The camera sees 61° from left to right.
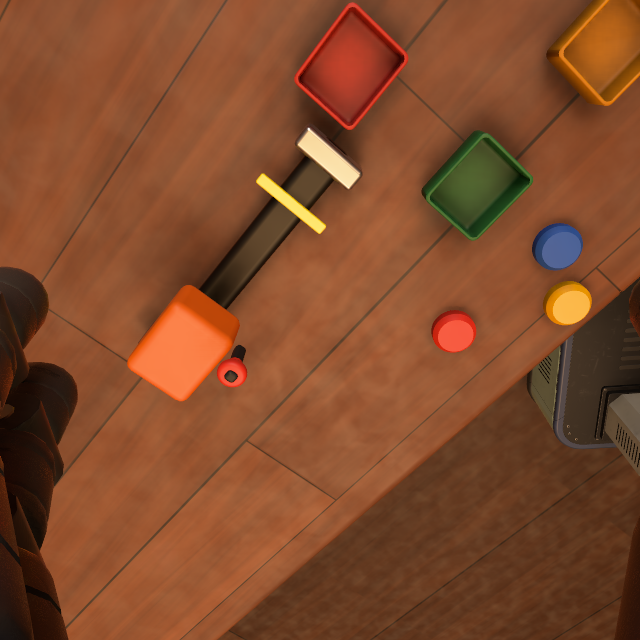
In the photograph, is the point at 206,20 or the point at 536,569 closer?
the point at 206,20

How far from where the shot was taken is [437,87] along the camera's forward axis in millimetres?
439

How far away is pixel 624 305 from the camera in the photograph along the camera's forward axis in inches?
43.09

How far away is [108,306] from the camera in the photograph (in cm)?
52.7

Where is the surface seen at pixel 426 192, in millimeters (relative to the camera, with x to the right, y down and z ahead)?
(89, -106, 450)

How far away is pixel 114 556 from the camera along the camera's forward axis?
2.192 ft

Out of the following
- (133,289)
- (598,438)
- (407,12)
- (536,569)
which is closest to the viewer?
(407,12)

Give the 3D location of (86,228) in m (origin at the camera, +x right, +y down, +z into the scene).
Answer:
(-0.214, -0.084, 0.495)

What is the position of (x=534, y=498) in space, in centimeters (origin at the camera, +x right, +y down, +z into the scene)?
(65.3, 54.3, 164.2)

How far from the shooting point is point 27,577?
91 mm

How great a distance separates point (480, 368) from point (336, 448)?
177 millimetres

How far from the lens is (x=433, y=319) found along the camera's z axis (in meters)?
0.525

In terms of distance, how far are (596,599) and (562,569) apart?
0.196m

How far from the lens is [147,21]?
0.424 m

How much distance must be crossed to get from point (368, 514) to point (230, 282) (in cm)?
137.4

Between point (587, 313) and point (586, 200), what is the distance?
0.106 metres

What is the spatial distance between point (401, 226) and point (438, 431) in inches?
9.08

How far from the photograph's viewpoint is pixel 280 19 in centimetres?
42.1

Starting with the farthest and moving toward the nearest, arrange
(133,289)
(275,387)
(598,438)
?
1. (598,438)
2. (275,387)
3. (133,289)

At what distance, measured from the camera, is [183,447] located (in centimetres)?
59.6

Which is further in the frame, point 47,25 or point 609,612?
point 609,612

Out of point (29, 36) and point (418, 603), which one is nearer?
point (29, 36)

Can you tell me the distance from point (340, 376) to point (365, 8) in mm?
329
